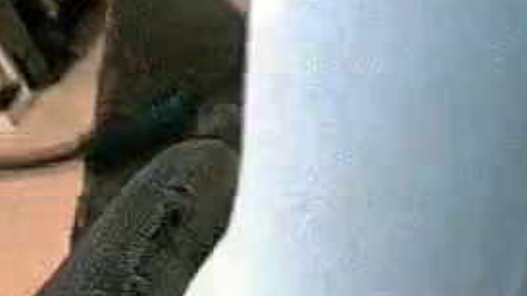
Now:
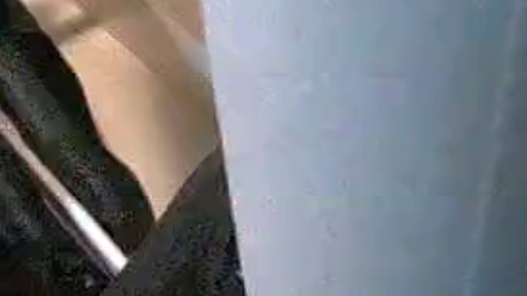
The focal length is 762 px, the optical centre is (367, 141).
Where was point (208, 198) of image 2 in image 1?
on the gripper
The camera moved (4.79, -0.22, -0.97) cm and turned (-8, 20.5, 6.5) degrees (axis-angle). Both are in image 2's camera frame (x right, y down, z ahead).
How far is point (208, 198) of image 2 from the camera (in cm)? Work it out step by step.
In image 1: it moves with the camera, so can't triangulate
Depth ≈ 8.6 cm
